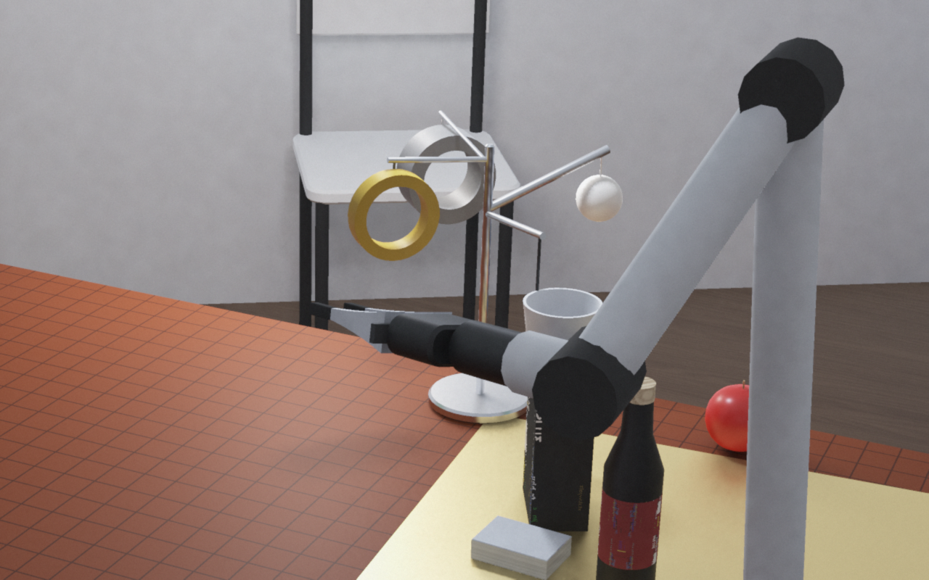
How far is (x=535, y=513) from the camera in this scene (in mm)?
1960

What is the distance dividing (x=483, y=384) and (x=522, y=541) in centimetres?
38.6

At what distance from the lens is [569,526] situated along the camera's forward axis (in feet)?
6.457

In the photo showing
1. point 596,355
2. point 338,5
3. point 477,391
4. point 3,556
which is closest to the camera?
point 596,355

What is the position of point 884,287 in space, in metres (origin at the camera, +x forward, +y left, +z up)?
(4.562, -1.045, 0.006)

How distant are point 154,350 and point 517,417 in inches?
19.59

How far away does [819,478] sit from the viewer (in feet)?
6.919

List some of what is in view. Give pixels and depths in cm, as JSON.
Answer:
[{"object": "ball", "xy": [599, 198], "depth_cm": 220.1}]

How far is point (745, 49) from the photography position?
4.297 meters

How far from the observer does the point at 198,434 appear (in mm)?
2160

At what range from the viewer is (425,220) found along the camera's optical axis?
212.8 cm

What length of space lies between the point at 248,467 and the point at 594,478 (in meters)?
0.394

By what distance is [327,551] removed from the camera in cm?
191.5

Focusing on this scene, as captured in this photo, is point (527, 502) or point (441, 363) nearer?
point (441, 363)

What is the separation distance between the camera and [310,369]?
92.34 inches

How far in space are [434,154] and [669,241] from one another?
37.62 inches

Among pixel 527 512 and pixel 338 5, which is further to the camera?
pixel 338 5

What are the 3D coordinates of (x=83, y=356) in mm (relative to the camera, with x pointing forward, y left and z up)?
(2359, 490, -85)
